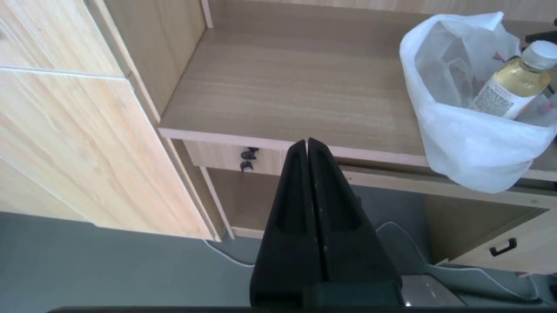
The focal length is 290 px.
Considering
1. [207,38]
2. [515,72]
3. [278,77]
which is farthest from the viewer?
[207,38]

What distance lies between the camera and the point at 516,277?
3.528 feet

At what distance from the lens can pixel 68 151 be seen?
652 mm

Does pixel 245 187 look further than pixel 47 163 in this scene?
Yes

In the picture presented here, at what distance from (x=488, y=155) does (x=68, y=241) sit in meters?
1.403

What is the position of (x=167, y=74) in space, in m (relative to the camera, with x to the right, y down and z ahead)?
(-0.214, -0.169, 0.563)

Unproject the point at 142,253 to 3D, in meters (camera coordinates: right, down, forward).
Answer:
(-0.526, 0.366, 1.122)

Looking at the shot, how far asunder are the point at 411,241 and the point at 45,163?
1.242 meters

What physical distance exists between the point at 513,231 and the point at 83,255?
143.5 centimetres

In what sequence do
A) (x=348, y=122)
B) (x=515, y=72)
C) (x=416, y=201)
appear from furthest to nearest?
(x=416, y=201) → (x=348, y=122) → (x=515, y=72)

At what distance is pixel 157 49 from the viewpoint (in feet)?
1.697

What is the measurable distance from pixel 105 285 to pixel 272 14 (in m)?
1.090

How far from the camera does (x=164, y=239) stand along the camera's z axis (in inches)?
45.55

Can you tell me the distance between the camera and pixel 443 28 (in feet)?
1.874

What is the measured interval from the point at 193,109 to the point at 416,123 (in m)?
0.436

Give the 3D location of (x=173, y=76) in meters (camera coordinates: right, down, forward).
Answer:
(-0.211, -0.173, 0.587)

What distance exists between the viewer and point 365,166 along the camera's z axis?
0.620 metres

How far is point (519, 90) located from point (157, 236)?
1196mm

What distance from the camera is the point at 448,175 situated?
476mm

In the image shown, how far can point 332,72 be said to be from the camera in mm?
627

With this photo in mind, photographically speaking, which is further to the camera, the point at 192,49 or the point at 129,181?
the point at 129,181

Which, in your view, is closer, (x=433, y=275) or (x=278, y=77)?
(x=278, y=77)

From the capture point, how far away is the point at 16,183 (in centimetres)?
82.9
